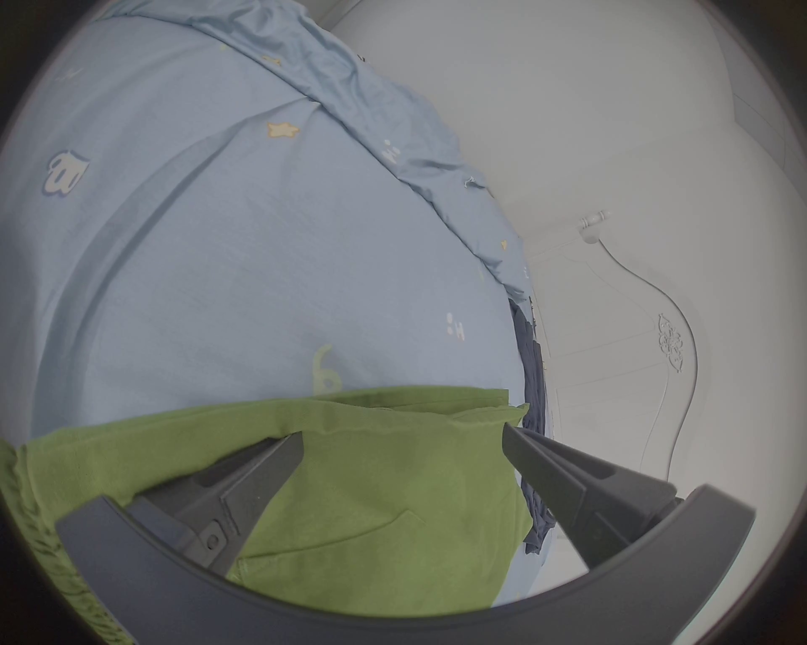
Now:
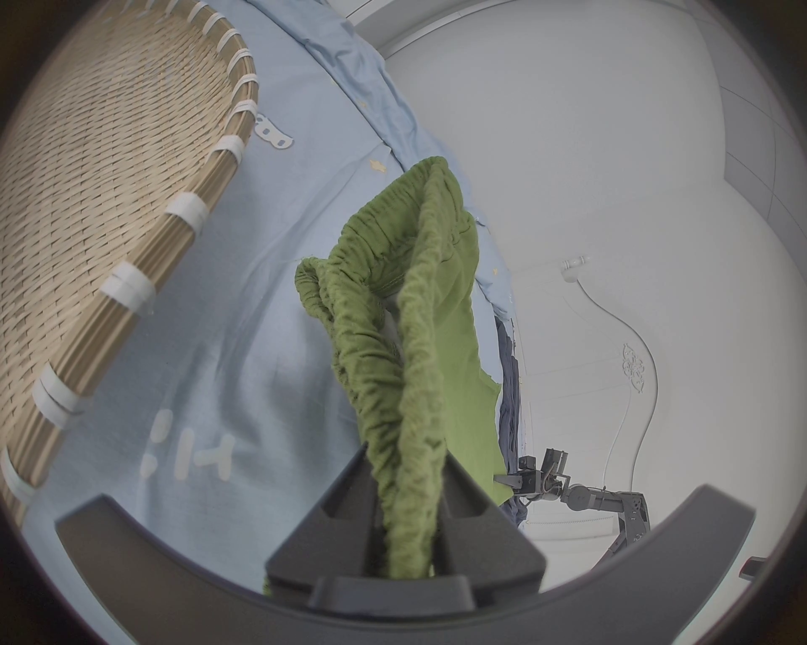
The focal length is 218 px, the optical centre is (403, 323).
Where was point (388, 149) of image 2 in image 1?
[315, 104]
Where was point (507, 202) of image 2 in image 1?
[507, 157]
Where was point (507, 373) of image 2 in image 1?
[529, 368]
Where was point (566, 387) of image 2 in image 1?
[596, 369]
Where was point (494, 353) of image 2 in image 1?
[512, 351]
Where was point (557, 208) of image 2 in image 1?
[565, 158]
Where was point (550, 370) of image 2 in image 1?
[577, 350]
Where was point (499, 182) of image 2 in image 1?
[495, 135]
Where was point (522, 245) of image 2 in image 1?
[530, 204]
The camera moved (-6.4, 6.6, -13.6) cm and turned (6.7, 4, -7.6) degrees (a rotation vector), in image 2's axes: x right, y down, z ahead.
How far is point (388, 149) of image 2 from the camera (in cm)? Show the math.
Same point in image 1: (315, 104)
Lens distortion: too large to triangulate
Depth by eye ≈ 36.2 cm
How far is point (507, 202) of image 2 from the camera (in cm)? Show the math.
Same point in image 1: (507, 157)
Lens distortion: too large to triangulate
Depth by eye ≈ 135.6 cm
